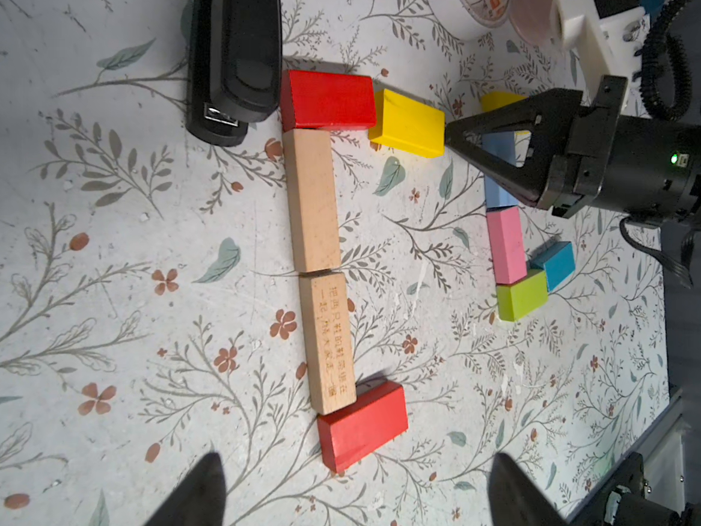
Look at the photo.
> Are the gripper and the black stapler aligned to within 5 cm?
no
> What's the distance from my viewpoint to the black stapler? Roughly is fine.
It's 17 cm away.
